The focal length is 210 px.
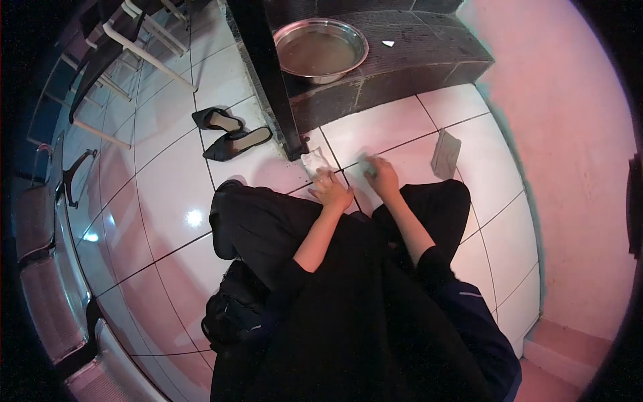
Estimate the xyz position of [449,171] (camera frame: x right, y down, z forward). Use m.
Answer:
(0.430, -0.122, 0.624)

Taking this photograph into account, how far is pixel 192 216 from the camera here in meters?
0.578

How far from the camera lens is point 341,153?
24.53 inches

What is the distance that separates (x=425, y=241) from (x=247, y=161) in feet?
1.819

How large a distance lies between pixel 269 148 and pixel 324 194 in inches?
9.54

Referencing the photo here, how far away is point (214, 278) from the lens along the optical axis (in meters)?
0.551

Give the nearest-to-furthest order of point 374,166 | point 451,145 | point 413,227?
point 413,227, point 374,166, point 451,145

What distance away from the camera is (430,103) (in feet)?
2.116

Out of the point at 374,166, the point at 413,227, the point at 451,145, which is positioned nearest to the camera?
the point at 413,227

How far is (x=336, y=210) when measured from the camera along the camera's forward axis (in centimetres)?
48.5

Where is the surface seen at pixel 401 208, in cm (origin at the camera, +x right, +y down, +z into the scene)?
(17.8, 0.4, 47.2)

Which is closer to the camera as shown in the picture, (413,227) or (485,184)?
(413,227)

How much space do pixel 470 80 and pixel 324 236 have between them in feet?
3.070

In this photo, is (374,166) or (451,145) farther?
(451,145)

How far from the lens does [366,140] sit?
0.628 metres

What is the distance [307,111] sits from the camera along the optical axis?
0.506m

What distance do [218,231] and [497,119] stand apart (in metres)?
1.203

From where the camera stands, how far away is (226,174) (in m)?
0.607

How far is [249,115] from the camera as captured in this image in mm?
633

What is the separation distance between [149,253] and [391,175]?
0.920 meters

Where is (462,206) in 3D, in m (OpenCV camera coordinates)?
(0.373, 0.001, 0.484)

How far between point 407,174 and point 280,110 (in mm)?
450

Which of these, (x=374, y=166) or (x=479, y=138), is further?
(x=479, y=138)
